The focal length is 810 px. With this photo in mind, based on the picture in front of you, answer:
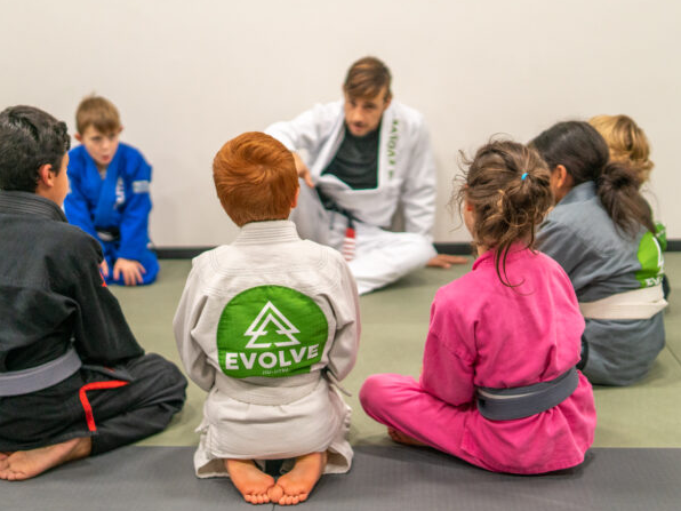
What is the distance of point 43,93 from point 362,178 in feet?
5.55

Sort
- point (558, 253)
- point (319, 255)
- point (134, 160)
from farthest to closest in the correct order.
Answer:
point (134, 160) > point (558, 253) > point (319, 255)

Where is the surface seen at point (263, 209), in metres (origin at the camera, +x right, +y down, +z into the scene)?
(-0.20, -0.12, 2.04)

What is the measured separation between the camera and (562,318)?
215 cm

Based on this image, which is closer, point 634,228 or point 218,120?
point 634,228

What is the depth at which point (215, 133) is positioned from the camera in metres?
4.05

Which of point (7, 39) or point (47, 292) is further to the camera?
point (7, 39)

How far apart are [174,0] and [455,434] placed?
8.55ft

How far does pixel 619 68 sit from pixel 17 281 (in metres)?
2.99

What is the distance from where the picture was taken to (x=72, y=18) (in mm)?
3926

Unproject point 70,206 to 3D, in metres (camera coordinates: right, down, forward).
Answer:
(-1.32, -0.24, 3.90)

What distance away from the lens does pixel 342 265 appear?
2139 mm

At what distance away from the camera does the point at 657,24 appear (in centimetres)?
385

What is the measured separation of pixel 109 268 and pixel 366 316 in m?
1.37

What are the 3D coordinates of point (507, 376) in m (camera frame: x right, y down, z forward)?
(0.43, 0.31, 2.13)

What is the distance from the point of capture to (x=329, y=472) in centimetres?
228

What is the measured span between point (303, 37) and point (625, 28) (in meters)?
1.53

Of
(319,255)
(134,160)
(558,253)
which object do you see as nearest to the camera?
(319,255)

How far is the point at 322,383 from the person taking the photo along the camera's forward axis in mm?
2223

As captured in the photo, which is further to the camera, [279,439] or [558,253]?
[558,253]

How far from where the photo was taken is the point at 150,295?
3.69 meters

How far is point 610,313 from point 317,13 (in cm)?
204

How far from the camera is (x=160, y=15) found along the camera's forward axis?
12.8 ft
